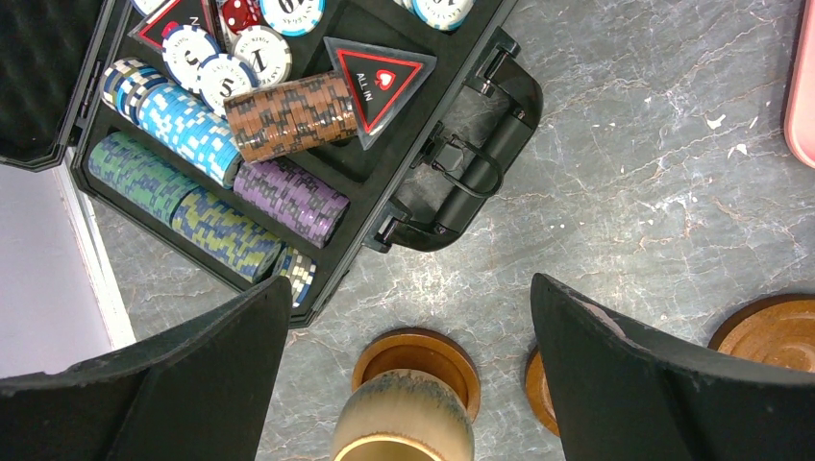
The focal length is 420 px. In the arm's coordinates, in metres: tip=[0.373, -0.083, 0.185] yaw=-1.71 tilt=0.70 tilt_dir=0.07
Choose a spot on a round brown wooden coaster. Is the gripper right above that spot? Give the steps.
Round brown wooden coaster: at (411, 348)
Where the gripper would land: (447, 215)
Offset right in the picture: about -0.030 m
Offset up in the picture: about -0.113 m
Picture right, in the arm's axes = (cos(yaw), sin(yaw)) = (cos(-1.71), sin(-1.71)) = (-0.139, -0.990)
Picture up, in the arm's axes = (-sin(yaw), cos(yaw)) = (0.990, -0.139)
Move = offset right * picture right + offset up * picture up = -0.030 * (-0.139, -0.990) + (-0.113) * (0.990, -0.139) = (-0.108, 0.045) m
Target = tip + move = (0.373, -0.083) + (-0.108, 0.045) = (0.265, -0.038) m
Distance to move = sqrt((-0.108)^2 + 0.045^2) = 0.117 m
Lined up (within 0.02 m)? 0.117 >= 0.02, so no
